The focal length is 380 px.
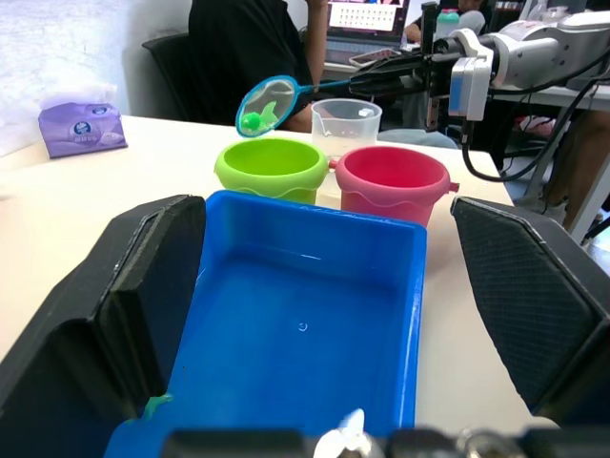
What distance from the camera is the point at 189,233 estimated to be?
84mm

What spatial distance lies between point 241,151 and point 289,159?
0.189 ft

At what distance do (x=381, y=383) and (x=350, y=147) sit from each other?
357mm

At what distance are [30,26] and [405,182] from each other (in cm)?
69.1

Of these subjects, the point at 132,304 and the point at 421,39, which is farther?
the point at 421,39

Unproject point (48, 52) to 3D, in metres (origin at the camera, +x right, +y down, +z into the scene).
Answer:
(-0.463, -0.321, 0.672)

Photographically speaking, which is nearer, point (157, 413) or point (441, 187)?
point (157, 413)

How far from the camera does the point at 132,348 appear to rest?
6.2 centimetres

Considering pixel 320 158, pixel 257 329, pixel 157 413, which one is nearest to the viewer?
pixel 157 413

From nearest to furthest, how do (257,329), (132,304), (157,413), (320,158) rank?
1. (132,304)
2. (157,413)
3. (257,329)
4. (320,158)

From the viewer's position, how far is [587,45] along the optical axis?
354 millimetres

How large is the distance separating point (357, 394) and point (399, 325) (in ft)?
0.175

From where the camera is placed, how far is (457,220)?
0.323 ft

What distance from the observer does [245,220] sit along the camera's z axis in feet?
1.162

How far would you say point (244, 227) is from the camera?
1.170ft

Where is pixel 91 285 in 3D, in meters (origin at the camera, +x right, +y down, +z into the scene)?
(-0.033, 0.009, 0.058)

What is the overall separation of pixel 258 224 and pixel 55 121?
1.523 feet

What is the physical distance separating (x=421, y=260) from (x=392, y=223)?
52 millimetres

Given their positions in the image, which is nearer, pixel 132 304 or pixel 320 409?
pixel 132 304

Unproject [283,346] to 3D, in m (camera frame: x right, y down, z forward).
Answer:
(-0.014, 0.088, 0.274)

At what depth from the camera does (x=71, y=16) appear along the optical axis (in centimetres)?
71.1

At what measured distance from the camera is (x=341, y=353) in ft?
0.887

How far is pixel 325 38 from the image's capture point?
1.003 meters
